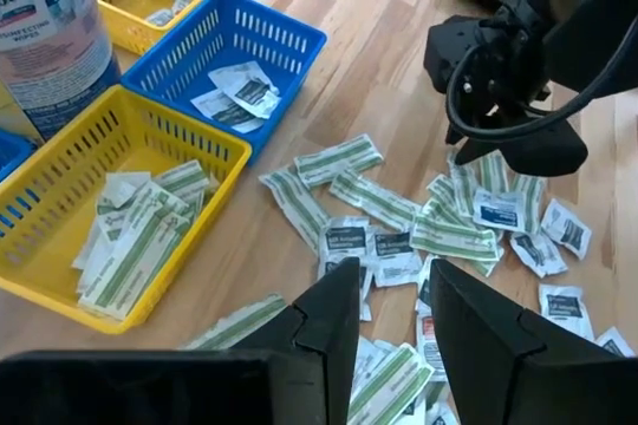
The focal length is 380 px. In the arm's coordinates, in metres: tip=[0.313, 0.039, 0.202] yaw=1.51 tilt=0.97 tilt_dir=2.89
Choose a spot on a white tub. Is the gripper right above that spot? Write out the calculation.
White tub: pixel (49, 53)
Going straight down, the gripper lands at: (306, 395)
Offset right in the picture: about -0.180 m
Offset up in the picture: about 0.157 m
Picture right, in the arm's axes = (cos(yaw), sin(yaw)) = (cos(1.51), sin(1.51)) = (0.061, 0.998)
Picture up, in the arm's axes = (-sin(yaw), cos(yaw)) = (-0.998, 0.061)
Move = offset right * picture right + offset up * picture up = -0.180 * (0.061, 0.998) + 0.157 * (-0.998, 0.061) = (-0.168, -0.170) m
New position = tip + move = (0.313, 0.039) + (-0.168, -0.170) = (0.145, -0.131) m
Distance to move = sqrt((-0.168)^2 + (-0.170)^2) = 0.239 m
Lined up (within 0.02 m)? 0.239 >= 0.02, so no
